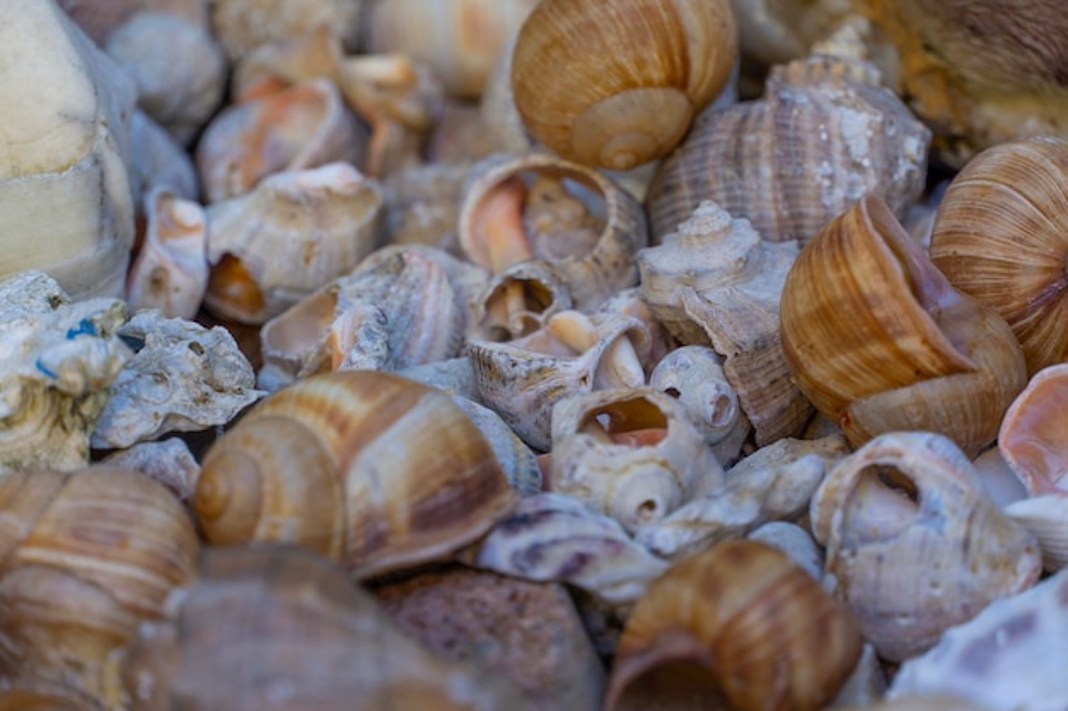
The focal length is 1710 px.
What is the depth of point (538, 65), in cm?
29.1
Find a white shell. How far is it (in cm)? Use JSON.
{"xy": [174, 382], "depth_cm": 25.6}
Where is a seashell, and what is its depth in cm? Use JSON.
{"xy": [354, 473], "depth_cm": 22.2}
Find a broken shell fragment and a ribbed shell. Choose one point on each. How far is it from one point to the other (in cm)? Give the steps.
Broken shell fragment: pixel (917, 541), depth: about 22.4 cm
Ribbed shell: pixel (794, 154), depth: about 29.2 cm
Difference in the image plane: about 5.9 cm
Depth difference = 29.2 - 22.4 = 6.8 cm
Straight-line distance = sqrt(difference in the image plane^2 + depth difference^2) = sqrt(5.9^2 + 6.8^2) = 9.0 cm
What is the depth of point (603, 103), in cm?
28.7
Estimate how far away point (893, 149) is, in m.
0.29
